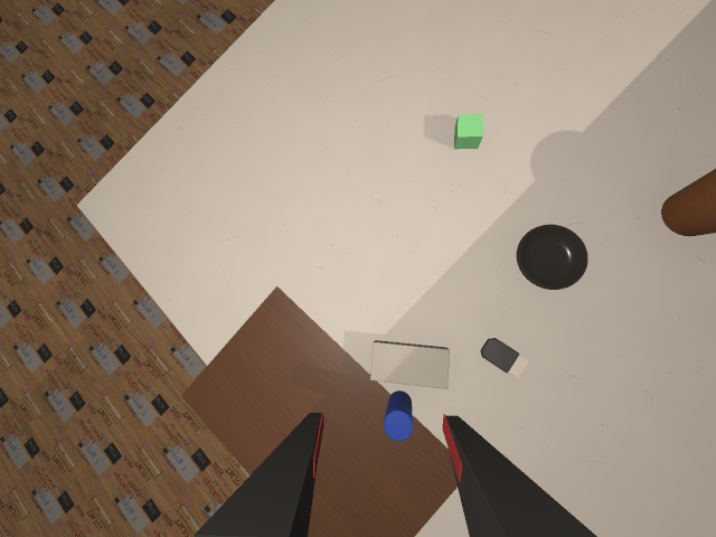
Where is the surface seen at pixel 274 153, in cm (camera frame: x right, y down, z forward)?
(-12.3, -16.9, 48.1)

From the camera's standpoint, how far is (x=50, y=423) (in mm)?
1151

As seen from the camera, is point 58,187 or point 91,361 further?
point 58,187

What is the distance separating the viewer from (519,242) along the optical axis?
0.40 m

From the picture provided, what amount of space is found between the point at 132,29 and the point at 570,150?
173.3 cm

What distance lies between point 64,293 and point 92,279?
125 mm

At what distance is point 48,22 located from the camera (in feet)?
4.67

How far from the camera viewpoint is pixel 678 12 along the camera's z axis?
1.382ft

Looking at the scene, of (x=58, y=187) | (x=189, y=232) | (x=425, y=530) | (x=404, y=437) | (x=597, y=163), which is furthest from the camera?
(x=58, y=187)

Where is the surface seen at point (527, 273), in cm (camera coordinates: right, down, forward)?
(20.5, 0.6, 39.5)

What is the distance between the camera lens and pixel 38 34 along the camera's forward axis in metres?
1.42

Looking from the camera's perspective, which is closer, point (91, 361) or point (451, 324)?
point (451, 324)

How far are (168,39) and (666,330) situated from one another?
5.780ft

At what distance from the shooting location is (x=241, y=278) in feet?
1.51

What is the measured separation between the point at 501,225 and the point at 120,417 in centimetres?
134.1

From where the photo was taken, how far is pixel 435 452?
0.39 m

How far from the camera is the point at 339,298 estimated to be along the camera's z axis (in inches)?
17.17
